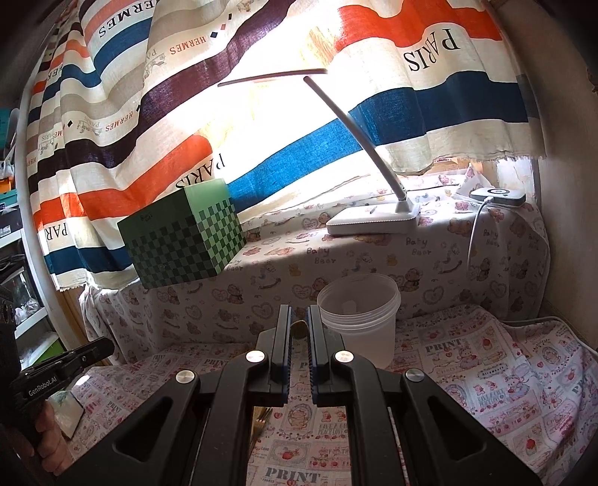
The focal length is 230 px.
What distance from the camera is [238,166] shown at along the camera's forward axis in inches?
16.00

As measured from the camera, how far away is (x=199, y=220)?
0.960ft

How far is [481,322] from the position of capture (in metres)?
0.238

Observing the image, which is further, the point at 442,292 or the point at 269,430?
the point at 442,292

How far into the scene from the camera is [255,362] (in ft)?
0.237

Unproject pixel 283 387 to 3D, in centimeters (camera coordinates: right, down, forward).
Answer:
(-0.5, 4.5, 6.7)

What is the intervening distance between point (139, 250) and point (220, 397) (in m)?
0.360

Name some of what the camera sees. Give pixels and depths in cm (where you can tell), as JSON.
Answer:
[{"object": "white cable", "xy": [476, 223]}, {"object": "cup", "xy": [359, 317], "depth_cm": 21.4}, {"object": "white desk lamp", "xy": [374, 220], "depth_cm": 28.1}]

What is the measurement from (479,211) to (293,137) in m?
0.314

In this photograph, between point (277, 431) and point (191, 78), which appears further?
point (191, 78)

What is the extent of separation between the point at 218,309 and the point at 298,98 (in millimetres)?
377

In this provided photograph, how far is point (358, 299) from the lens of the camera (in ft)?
0.977

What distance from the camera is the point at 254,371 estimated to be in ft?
0.229

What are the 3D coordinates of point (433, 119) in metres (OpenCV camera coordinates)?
(0.199, -0.197, 0.254)

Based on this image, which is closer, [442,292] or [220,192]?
[442,292]

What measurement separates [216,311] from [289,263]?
164 mm

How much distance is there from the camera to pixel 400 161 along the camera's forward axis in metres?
0.253

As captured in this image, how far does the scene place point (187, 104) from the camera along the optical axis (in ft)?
1.050
